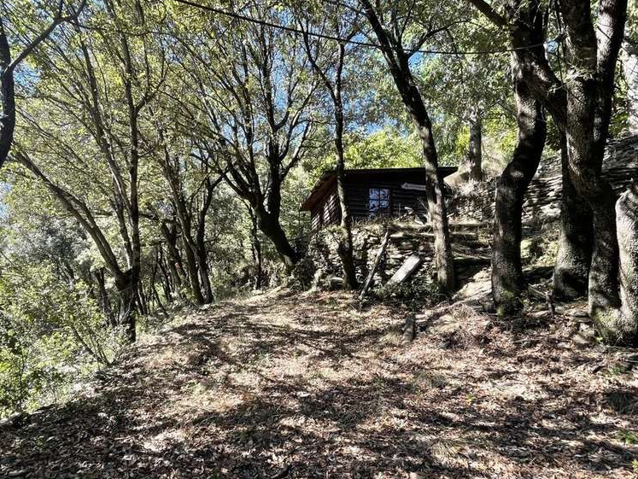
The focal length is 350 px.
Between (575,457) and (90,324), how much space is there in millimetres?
8097

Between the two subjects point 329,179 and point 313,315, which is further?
point 329,179

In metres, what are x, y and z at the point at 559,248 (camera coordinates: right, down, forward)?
(3.69, 0.20, 6.16)

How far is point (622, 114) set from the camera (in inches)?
474

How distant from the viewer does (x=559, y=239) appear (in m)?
6.03

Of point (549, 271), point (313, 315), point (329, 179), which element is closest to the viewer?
point (549, 271)

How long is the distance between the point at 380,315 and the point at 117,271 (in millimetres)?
8086

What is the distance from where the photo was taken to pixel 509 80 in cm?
920

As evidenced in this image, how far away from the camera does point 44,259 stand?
18.6m

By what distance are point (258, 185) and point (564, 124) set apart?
9.77m

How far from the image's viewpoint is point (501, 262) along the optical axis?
6.56 metres

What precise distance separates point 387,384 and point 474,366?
125cm

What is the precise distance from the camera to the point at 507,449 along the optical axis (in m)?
3.52

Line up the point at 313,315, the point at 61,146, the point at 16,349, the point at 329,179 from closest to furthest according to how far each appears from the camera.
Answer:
the point at 16,349
the point at 313,315
the point at 61,146
the point at 329,179

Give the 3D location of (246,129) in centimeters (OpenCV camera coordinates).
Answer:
(-280, -400, 1281)

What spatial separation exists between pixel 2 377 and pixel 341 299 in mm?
7688

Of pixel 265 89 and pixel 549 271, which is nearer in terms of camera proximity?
pixel 549 271

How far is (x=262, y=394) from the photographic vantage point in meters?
5.01

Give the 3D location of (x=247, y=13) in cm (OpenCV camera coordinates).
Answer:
(-213, -630, 1000)

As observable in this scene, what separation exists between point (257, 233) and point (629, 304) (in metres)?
16.5

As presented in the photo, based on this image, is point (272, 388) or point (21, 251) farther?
point (21, 251)

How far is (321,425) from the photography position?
4148 mm

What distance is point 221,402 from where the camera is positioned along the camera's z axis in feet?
15.9
